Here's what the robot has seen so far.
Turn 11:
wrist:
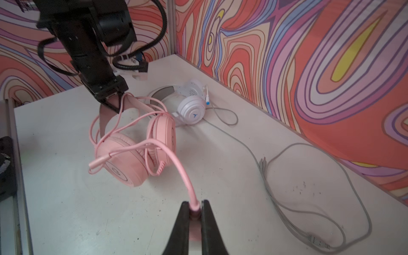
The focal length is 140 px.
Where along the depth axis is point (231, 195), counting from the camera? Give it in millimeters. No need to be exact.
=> ~363 millimeters
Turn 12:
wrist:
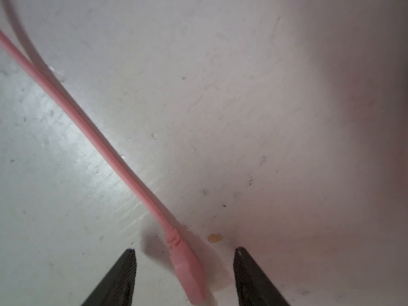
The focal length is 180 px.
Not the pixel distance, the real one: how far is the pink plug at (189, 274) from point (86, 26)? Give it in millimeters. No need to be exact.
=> ~117 millimeters
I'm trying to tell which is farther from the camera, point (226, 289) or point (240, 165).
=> point (226, 289)
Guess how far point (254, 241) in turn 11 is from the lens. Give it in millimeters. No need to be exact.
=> ~305 millimeters
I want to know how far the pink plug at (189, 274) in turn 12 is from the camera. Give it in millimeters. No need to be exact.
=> ~95 millimeters
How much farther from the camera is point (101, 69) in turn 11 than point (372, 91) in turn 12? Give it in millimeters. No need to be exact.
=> 209 millimeters
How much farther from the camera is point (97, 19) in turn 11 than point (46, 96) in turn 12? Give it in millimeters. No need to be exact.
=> 164 millimeters
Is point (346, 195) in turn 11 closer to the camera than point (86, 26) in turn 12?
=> no
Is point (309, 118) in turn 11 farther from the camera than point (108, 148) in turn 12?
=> yes
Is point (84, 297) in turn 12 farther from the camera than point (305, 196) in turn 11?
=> no
